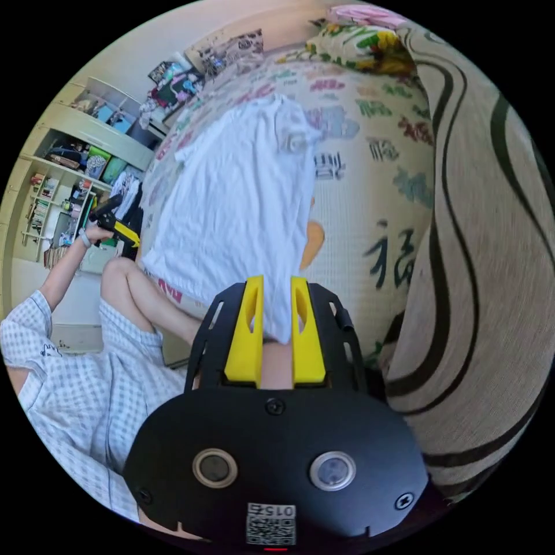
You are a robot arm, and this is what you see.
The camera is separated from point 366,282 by 229 millimeters.
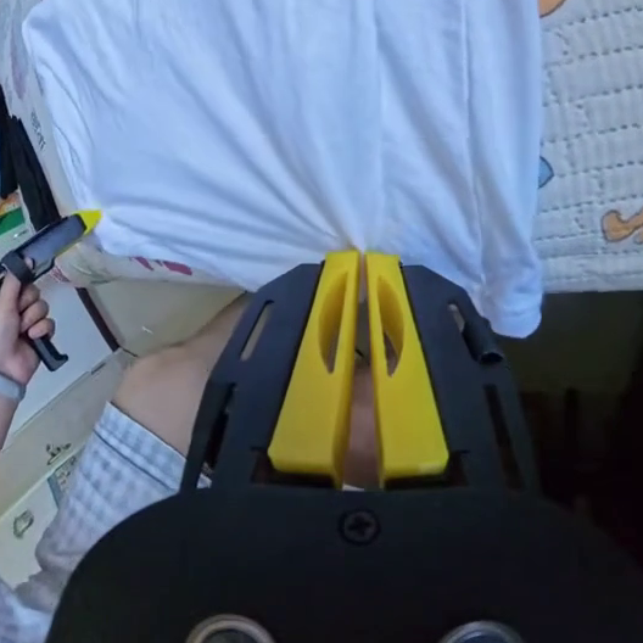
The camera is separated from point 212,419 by 74 millimeters.
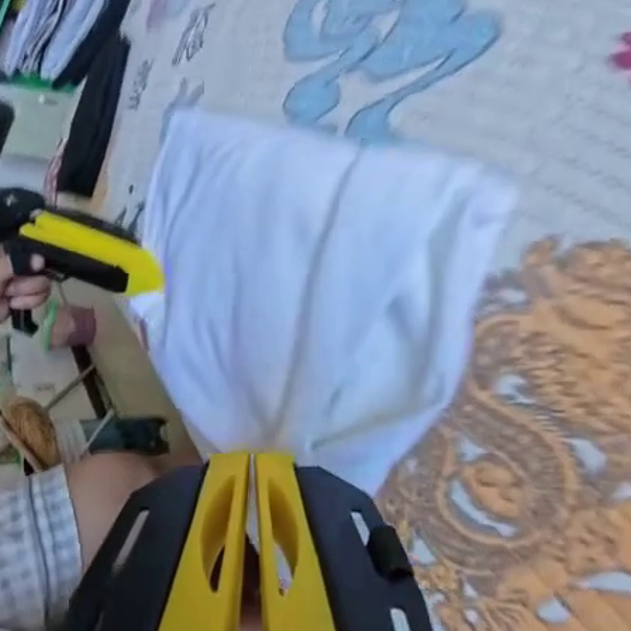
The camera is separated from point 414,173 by 192 millimeters.
